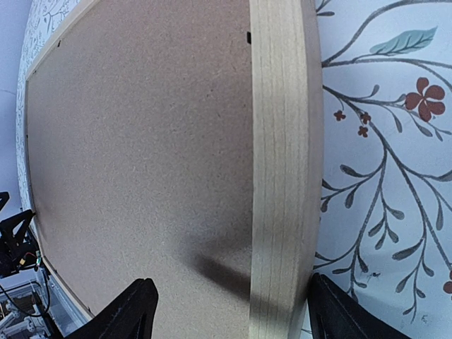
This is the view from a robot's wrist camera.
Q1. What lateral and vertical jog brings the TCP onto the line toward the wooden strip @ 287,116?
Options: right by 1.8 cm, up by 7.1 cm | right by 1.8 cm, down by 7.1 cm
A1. right by 1.8 cm, up by 7.1 cm

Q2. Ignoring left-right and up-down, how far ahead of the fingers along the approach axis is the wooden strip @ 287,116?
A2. 1.2 cm

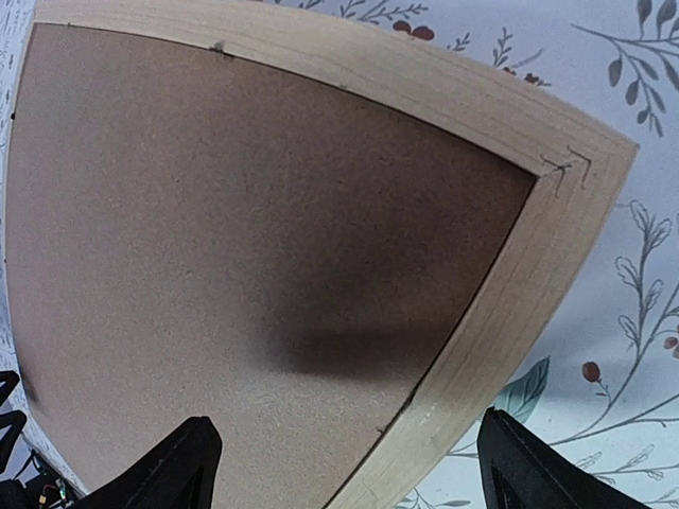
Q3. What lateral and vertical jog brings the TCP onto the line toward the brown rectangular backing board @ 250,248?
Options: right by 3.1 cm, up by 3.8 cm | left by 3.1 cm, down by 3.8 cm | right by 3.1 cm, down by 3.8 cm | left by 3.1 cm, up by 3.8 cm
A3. left by 3.1 cm, up by 3.8 cm

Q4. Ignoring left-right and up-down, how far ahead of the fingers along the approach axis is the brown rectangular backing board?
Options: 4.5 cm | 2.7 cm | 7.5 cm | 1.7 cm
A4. 4.5 cm

